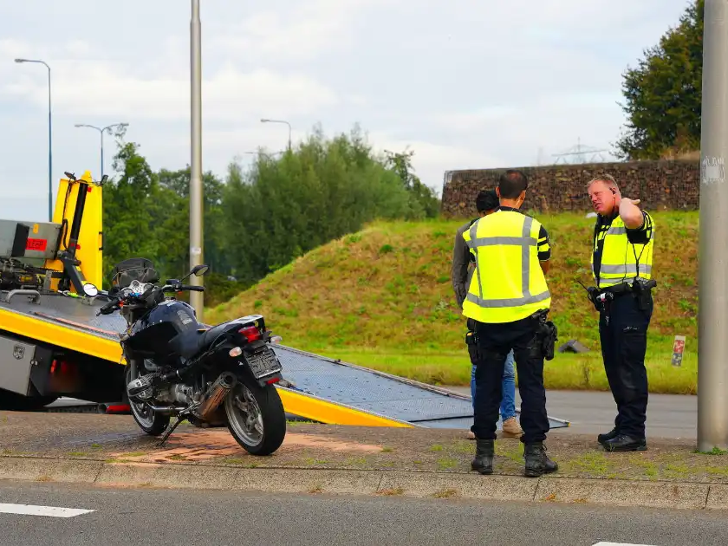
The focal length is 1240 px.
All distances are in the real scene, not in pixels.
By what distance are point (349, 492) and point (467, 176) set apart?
34236 millimetres

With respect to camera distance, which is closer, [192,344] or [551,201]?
[192,344]

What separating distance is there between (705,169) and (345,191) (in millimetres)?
48651

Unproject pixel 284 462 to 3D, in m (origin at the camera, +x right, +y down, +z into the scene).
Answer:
(-0.51, 1.22, 7.94)

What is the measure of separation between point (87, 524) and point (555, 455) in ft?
10.3

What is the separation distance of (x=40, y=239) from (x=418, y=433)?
688cm

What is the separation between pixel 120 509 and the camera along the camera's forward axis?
701 cm

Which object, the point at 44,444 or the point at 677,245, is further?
the point at 677,245

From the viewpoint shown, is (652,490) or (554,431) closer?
(652,490)

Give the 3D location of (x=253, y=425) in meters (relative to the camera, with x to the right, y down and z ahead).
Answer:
(-0.75, 1.03, 8.36)

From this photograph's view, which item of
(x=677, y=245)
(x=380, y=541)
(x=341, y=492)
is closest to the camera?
(x=380, y=541)

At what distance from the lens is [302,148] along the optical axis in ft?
192

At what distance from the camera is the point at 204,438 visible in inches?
373

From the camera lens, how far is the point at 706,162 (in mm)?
7951

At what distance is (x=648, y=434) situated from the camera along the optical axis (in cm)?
1172

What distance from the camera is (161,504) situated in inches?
282

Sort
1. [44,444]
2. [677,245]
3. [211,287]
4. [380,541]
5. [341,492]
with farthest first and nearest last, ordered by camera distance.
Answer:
[211,287] → [677,245] → [44,444] → [341,492] → [380,541]

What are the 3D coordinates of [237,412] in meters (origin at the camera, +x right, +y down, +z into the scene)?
(-0.88, 0.97, 8.57)

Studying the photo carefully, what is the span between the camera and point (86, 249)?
1514cm

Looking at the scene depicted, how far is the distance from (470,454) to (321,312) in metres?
26.2

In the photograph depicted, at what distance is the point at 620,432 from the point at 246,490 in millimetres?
2553

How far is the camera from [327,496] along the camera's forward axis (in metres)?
7.38

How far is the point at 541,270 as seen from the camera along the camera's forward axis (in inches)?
299
